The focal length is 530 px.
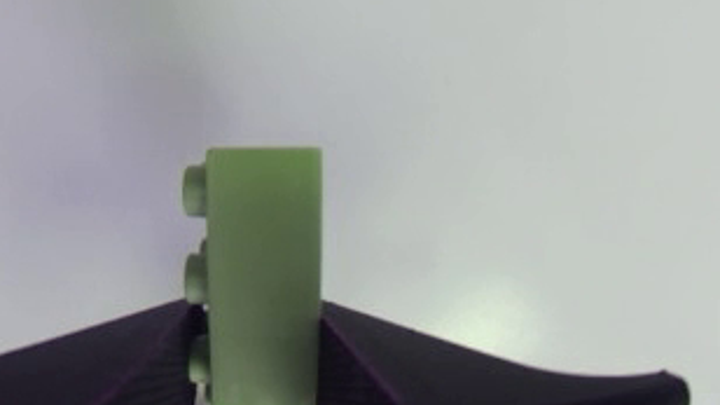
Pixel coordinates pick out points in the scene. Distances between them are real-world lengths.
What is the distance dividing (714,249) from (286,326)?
179mm

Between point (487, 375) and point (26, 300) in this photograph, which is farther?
point (26, 300)

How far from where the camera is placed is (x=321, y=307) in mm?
108

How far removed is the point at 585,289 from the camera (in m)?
0.172

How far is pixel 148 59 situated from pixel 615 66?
0.157 m

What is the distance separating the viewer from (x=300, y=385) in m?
0.104

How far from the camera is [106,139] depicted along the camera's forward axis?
0.146 m

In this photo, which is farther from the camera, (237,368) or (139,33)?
(139,33)

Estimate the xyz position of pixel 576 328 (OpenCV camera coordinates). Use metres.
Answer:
(0.077, 0.044, 0.173)

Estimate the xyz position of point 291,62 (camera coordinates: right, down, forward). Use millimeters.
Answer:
(-20, -42, 153)

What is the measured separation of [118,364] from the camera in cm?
6.6

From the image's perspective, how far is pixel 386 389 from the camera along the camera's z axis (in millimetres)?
64

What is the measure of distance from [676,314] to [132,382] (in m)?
0.196

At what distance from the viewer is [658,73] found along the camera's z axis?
0.566 feet

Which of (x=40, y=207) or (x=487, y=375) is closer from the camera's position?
(x=487, y=375)

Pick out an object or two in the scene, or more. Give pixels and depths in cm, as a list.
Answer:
- pale olive-green plastic brick [262,305]: 10.0 cm

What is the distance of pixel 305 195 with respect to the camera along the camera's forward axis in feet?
0.327
